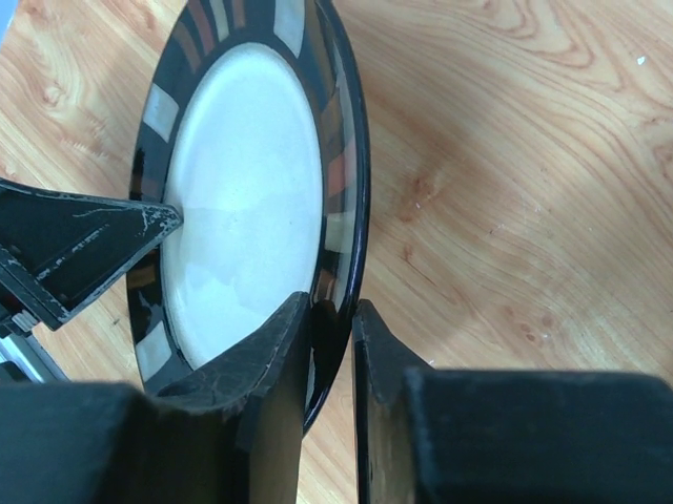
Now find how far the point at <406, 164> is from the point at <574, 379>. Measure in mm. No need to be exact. The point at <574, 379> and the point at <406, 164> are 215 mm apart.
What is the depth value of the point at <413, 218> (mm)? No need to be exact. Along the camera's viewing axis, the point at <413, 218> is 242 mm out.
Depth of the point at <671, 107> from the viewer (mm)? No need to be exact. The distance between the camera and the point at <671, 107> comes out to 193 mm.
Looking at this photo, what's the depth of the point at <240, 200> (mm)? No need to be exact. The range from the camera to the point at <240, 200> is 221 mm.
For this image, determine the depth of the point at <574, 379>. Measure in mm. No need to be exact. The depth of the point at <574, 379> is 33 mm.
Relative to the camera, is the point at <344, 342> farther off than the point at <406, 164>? Nope.
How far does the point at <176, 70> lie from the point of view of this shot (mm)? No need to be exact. The depth of the point at <176, 70> is 249 mm.
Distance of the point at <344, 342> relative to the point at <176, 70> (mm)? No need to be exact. Taking depth into account, the point at <176, 70> and the point at <344, 342> are 193 mm apart.
